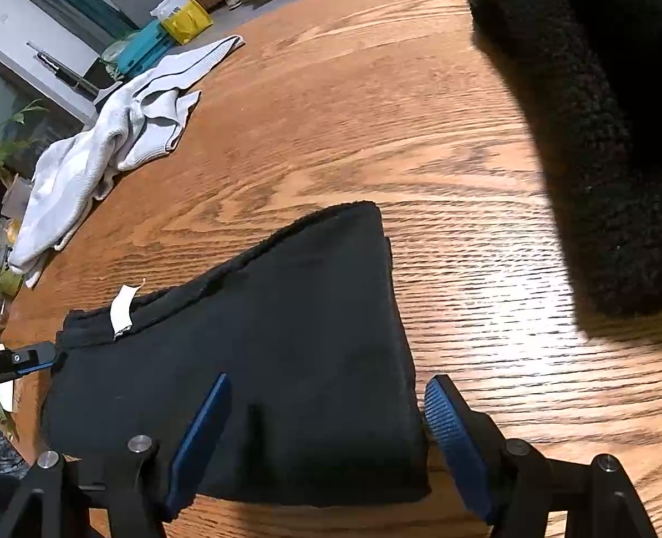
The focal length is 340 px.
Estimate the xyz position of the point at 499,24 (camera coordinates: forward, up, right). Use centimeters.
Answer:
(18.8, 18.9, 12.9)

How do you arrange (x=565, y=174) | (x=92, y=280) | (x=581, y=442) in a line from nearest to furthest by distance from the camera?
(x=581, y=442) → (x=565, y=174) → (x=92, y=280)

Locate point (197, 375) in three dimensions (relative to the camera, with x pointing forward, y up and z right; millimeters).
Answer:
(204, -69, -87)

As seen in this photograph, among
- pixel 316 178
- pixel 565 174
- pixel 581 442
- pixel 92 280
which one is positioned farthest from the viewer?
pixel 92 280

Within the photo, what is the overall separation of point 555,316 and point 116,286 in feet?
1.175

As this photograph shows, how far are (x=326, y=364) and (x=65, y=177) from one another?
49.6 centimetres

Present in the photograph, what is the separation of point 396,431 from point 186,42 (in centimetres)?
246.5

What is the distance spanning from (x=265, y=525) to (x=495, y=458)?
0.156 metres

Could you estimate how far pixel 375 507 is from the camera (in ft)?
0.458

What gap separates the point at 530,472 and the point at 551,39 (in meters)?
0.195

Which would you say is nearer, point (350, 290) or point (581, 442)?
point (581, 442)

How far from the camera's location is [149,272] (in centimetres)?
27.5

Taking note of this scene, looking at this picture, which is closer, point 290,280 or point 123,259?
point 290,280

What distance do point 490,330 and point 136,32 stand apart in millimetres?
2997

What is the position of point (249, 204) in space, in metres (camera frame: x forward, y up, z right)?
(0.251, 0.049, -0.062)

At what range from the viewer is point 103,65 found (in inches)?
73.22

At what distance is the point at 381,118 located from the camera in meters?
0.233

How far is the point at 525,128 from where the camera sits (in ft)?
0.603

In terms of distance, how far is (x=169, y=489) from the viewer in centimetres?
5.8

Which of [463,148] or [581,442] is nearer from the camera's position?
[581,442]

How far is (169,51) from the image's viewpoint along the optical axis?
1838 millimetres

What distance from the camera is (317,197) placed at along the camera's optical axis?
0.743 feet

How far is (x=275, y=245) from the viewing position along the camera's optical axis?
21.8 centimetres
